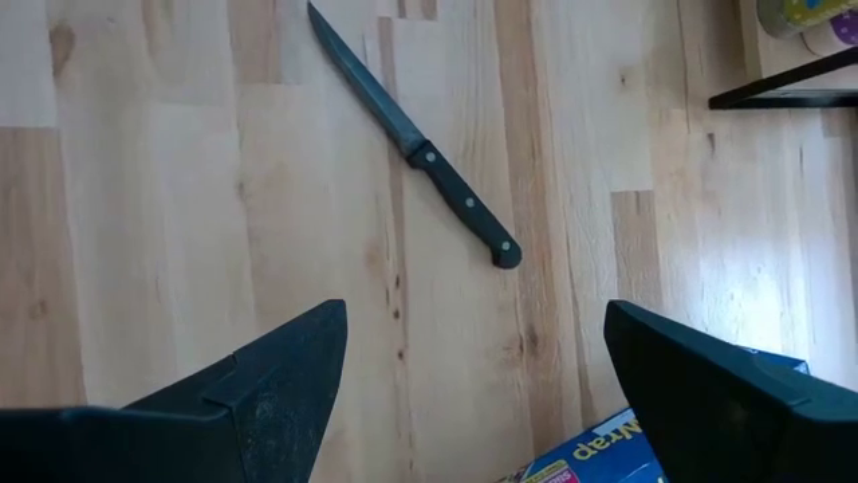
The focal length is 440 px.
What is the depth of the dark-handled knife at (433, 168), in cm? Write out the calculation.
Real size ≈ 20.5 cm
Opposite edges: (311, 25), (516, 266)
Apparent size = √((516 - 311)² + (266 - 25)²) = 316 px
Depth = focal length × real size / apparent size = 440 × 20.5 / 316 = 28.5 cm
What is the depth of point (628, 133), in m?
0.346
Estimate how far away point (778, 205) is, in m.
0.401
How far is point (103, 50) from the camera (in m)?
0.235
